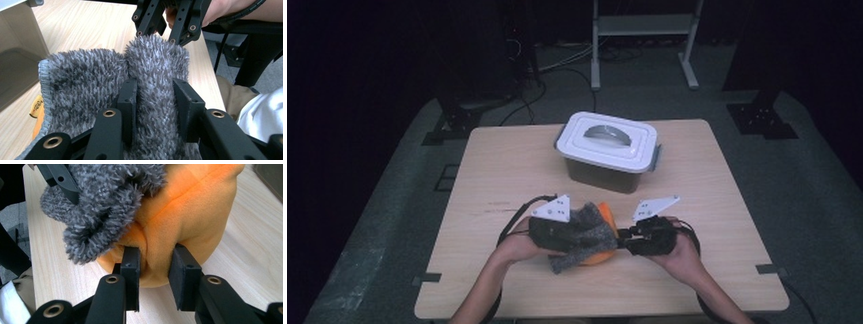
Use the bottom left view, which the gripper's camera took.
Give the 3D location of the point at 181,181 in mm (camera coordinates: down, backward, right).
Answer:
(-33, -83, 21)

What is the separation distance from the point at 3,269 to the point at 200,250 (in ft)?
4.372

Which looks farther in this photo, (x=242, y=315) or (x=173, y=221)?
(x=173, y=221)

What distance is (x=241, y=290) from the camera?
158 millimetres

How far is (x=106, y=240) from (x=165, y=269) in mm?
39

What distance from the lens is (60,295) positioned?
0.605 feet

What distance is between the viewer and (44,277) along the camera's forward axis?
0.659 feet

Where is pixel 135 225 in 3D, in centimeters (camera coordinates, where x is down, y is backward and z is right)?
(-1.1, -8.8, -0.3)

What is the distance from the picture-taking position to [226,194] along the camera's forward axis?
8.6cm

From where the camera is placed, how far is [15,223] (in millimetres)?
1276

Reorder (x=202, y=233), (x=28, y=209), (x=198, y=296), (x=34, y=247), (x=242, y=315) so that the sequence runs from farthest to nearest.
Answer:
(x=28, y=209) > (x=34, y=247) > (x=202, y=233) > (x=198, y=296) > (x=242, y=315)

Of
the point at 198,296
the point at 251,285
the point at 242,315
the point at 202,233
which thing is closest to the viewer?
the point at 242,315

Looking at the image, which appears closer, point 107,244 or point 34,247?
point 107,244

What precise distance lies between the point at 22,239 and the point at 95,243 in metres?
1.379

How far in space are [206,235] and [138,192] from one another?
0.172ft

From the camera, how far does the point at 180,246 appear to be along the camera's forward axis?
3.63 inches

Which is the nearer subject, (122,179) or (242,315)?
(242,315)

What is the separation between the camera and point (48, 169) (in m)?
0.094

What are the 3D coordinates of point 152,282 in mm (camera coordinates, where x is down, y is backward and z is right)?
(25, -101, 7)

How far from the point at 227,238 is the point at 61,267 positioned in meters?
0.213

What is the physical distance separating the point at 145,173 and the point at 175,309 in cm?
13.3

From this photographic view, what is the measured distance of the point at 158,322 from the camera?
6.07 inches

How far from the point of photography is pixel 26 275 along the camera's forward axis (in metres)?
0.306
